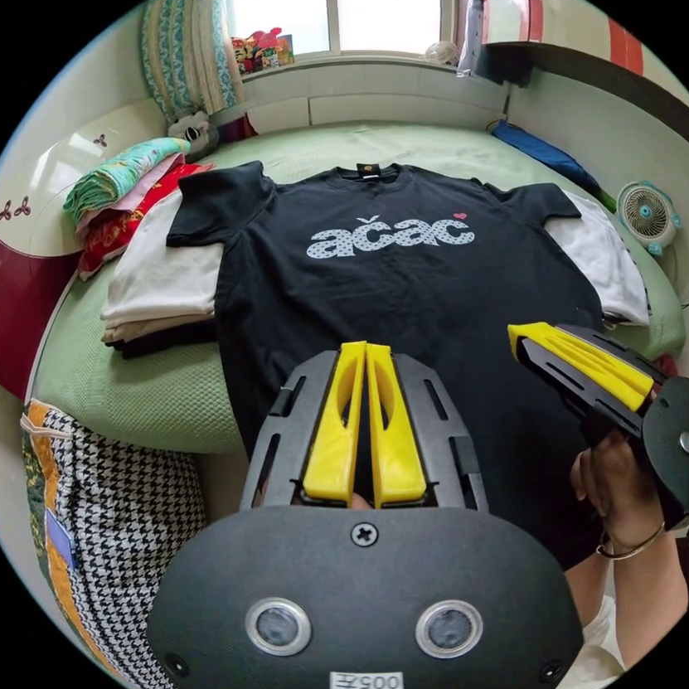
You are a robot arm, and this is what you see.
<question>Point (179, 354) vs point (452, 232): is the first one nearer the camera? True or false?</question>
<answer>true</answer>
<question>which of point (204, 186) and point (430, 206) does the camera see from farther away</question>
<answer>point (430, 206)</answer>
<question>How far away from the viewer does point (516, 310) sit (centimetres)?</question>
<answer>26.7 cm</answer>
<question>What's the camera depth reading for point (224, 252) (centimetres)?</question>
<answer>31.3 cm</answer>
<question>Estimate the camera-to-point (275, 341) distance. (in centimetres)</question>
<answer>28.6 cm</answer>
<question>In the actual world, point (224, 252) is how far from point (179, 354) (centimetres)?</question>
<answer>16.5 cm</answer>
